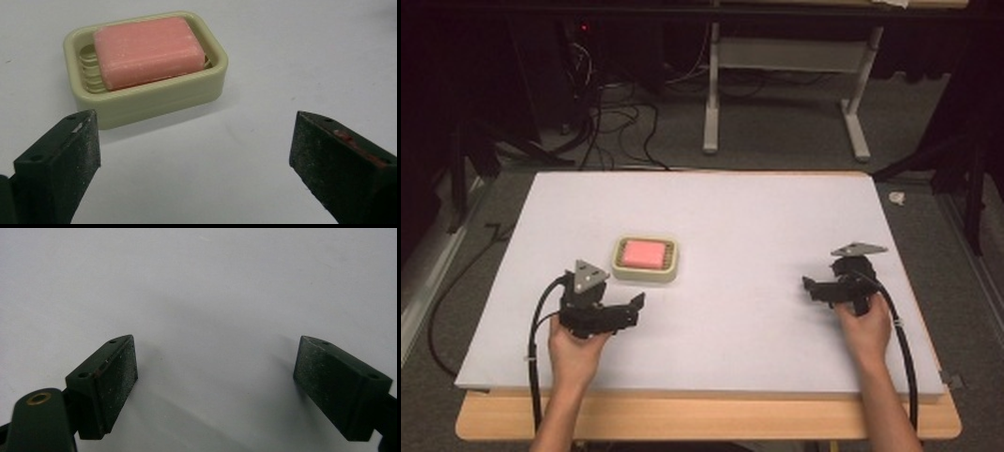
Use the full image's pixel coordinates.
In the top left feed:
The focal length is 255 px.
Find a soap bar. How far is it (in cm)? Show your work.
Position in the image: (149, 52)
Endpoints: (99, 60), (197, 39)
Span in pixels = sqrt((197 - 99)^2 + (60 - 39)^2) = 100 px
Real span: about 7.4 cm
Depth = focal length * real span / span in pixels = 255 * 7.4 / 100 = 18.9 cm
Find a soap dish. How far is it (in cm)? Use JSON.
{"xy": [157, 95], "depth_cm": 18.6}
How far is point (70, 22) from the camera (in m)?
0.268
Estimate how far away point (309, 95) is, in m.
0.226
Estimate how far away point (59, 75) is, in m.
0.224
